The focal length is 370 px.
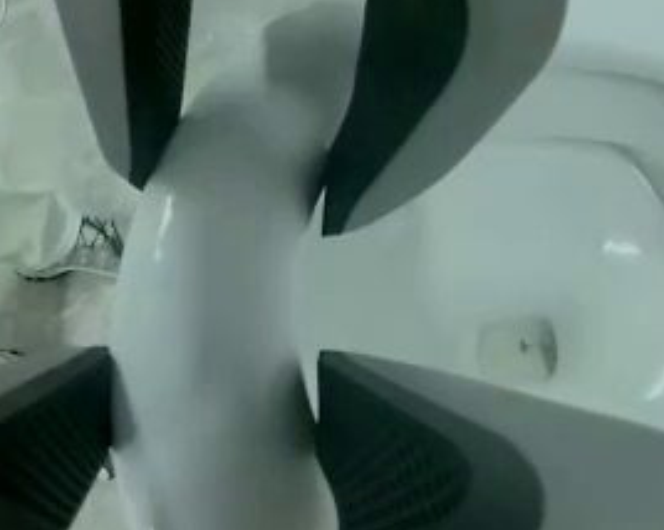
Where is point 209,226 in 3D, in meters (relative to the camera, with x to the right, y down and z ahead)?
(-0.034, -0.010, 0.100)

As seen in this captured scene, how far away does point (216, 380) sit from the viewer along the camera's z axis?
96mm

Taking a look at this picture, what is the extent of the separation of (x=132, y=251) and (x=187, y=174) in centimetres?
2.8

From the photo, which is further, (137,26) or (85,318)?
(85,318)

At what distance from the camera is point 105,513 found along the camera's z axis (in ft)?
1.450

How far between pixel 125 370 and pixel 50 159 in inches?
27.83

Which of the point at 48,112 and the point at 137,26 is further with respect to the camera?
the point at 48,112

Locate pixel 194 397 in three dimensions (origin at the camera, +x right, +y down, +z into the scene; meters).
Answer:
(-0.033, 0.036, 0.093)

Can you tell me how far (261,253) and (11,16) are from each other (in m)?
1.228

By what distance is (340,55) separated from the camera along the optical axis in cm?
12.2

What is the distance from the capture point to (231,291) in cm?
10.1

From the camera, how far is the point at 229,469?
93 mm

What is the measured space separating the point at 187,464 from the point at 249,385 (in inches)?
1.03

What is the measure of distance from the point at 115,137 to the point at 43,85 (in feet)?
2.728

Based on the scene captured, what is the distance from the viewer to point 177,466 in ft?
0.290

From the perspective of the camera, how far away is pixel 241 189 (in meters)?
0.105

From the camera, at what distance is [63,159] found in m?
0.562

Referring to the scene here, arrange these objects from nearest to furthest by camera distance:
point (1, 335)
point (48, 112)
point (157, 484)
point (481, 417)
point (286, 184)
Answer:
point (481, 417) < point (157, 484) < point (286, 184) < point (1, 335) < point (48, 112)

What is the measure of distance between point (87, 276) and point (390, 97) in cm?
62.0

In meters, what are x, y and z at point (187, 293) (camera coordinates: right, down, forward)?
(-0.038, 0.009, 0.096)

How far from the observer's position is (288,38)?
115 millimetres

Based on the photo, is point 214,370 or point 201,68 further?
point 201,68

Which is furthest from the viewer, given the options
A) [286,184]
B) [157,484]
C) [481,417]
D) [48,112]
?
[48,112]
